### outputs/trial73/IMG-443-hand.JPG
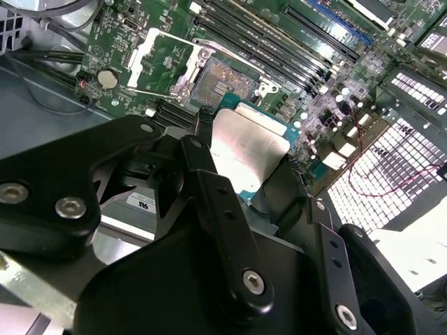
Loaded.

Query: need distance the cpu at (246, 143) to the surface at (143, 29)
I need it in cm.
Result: A straight line from the cpu at (246, 143) to the surface at (143, 29) would be 19.5 cm long.
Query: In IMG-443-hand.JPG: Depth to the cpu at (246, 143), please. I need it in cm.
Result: In camera coordinates, the cpu at (246, 143) has a depth of 14.6 cm.
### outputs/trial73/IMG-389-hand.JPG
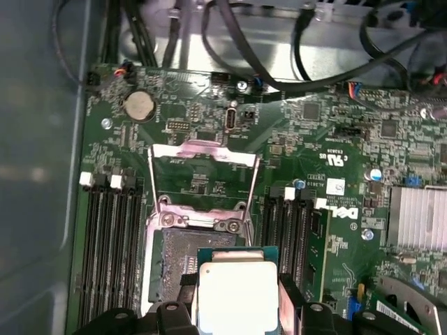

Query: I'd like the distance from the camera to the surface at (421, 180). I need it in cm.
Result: In this image, the depth of the surface at (421, 180) is roughly 20.0 cm.
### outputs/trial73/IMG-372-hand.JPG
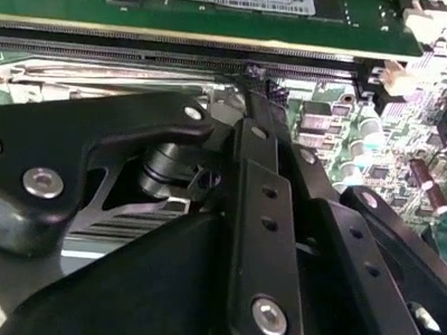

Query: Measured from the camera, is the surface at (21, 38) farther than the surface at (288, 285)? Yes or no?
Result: Yes.
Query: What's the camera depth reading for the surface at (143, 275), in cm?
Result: Relative to the camera, the surface at (143, 275) sits at a depth of 7.0 cm.
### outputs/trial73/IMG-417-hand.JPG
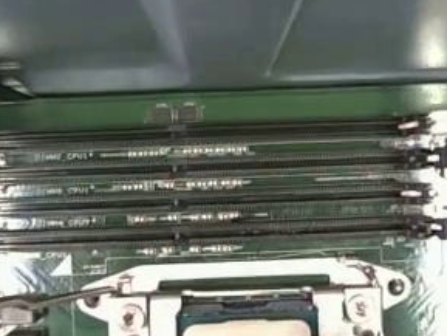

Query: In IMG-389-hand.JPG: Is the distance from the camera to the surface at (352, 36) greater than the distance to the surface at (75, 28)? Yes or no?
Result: Yes.
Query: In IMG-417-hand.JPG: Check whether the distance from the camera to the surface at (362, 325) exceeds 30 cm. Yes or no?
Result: No.
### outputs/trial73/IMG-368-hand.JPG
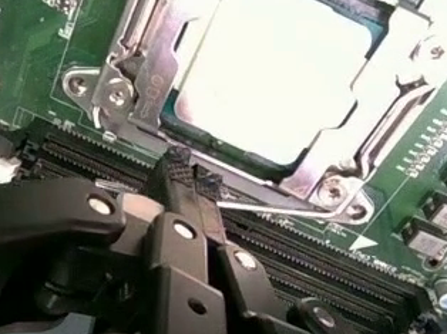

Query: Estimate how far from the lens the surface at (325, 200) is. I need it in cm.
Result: The surface at (325, 200) has a depth from the camera of 17.6 cm.
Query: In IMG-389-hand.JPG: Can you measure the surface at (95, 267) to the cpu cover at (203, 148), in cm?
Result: The distance of the surface at (95, 267) from the cpu cover at (203, 148) is about 11.5 cm.
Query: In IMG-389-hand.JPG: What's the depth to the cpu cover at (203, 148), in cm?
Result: The scene depth at the cpu cover at (203, 148) is 19.9 cm.
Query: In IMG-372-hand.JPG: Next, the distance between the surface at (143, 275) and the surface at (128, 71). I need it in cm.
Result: The distance separating the surface at (143, 275) and the surface at (128, 71) is roughly 9.6 cm.
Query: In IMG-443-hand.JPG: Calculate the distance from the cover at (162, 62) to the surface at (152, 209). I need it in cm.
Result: In the real scene, the cover at (162, 62) and the surface at (152, 209) are separated by 15.1 cm, point to point.
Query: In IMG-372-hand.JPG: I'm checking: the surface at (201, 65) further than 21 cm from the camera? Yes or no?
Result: No.
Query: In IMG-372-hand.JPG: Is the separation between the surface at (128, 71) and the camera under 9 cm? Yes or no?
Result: No.
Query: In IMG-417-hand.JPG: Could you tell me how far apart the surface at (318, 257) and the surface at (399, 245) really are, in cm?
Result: A straight line from the surface at (318, 257) to the surface at (399, 245) would be 2.6 cm long.
